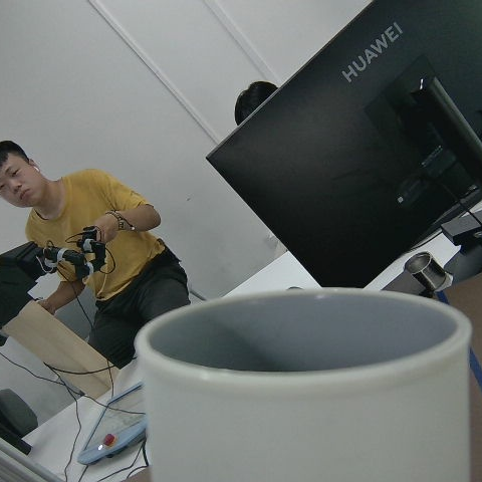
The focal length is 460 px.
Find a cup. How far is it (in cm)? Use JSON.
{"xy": [296, 386], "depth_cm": 10.1}
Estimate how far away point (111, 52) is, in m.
2.276
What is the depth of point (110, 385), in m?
1.606
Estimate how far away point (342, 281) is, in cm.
72.0
